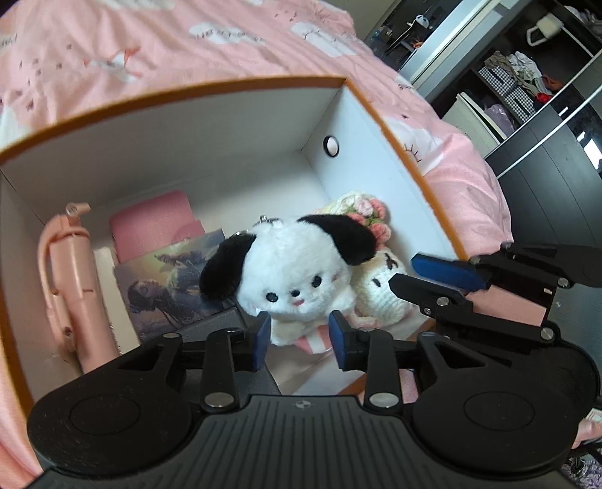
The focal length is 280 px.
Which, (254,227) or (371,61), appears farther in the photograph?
(371,61)

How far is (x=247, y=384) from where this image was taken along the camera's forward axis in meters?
0.17

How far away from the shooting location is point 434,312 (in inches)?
5.50

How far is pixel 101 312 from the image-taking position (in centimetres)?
15.0

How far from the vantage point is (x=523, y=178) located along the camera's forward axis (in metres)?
1.30

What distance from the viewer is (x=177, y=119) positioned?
0.569 ft

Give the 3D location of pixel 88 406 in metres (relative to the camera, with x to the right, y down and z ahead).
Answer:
(-0.051, 0.037, 0.045)

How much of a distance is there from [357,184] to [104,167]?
0.747ft

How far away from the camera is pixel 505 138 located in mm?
1373

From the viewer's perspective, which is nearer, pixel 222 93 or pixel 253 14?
pixel 222 93

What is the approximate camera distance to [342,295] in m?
0.18

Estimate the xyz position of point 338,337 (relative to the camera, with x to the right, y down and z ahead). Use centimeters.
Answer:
(1.5, 3.5, 11.0)

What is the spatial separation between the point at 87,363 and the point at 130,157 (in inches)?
5.97

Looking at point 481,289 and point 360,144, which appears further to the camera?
point 360,144

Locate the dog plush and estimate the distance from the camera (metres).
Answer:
[292,271], 0.162 metres

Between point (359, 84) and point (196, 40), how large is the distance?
368 millimetres

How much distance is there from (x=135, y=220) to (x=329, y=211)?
16.4cm

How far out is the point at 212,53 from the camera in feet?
1.18
